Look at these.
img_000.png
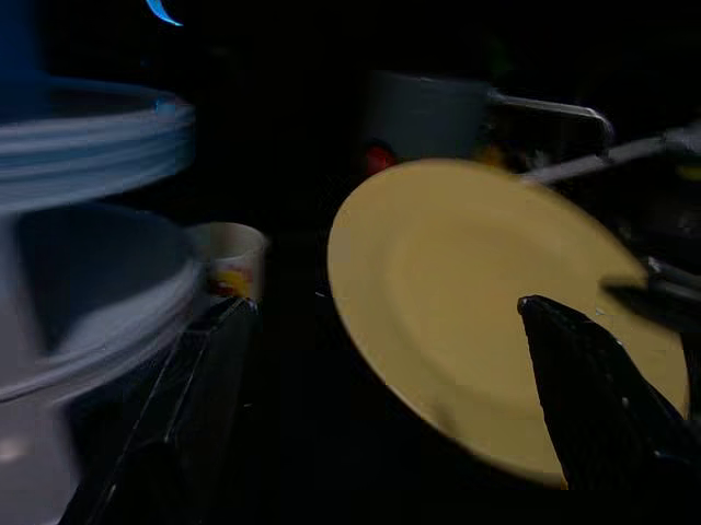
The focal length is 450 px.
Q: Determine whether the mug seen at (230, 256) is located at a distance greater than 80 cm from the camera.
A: no
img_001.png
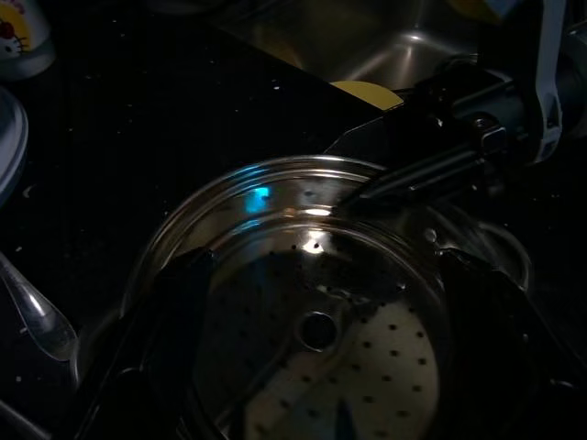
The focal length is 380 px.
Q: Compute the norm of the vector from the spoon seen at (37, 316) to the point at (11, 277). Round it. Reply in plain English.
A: The direct distance between the spoon seen at (37, 316) and the point at (11, 277) works out to 4 cm.
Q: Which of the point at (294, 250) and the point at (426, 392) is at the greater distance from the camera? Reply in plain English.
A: Between the point at (294, 250) and the point at (426, 392), the one lying at greater depth is the point at (294, 250).
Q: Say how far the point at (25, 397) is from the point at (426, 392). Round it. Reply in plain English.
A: The 3D distance between the point at (25, 397) and the point at (426, 392) comes to 22 cm.
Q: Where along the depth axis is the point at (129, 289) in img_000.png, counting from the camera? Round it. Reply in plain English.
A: The camera is separated from the point at (129, 289) in img_000.png by 27 cm.
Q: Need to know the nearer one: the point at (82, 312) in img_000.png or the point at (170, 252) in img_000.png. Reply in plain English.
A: For the point at (82, 312) in img_000.png versus the point at (170, 252) in img_000.png, closer to the camera is the point at (82, 312) in img_000.png.
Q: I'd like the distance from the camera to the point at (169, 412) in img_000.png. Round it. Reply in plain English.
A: The point at (169, 412) in img_000.png appears at a camera distance of 7 cm.
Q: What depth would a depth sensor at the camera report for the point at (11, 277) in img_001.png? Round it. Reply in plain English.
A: From where the picture was taken, the point at (11, 277) in img_001.png is about 24 cm away.
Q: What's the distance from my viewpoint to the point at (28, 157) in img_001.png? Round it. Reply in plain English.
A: From the lens, the point at (28, 157) in img_001.png is about 31 cm away.
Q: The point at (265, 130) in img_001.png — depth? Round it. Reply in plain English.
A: The z-distance from the camera to the point at (265, 130) in img_001.png is 32 cm.
